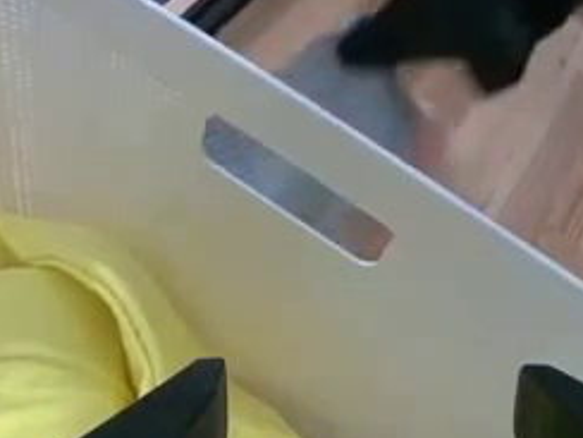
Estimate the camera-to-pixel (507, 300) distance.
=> 10.3 in
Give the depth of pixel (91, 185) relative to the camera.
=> 13.4 in
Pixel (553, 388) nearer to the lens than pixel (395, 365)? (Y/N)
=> Y
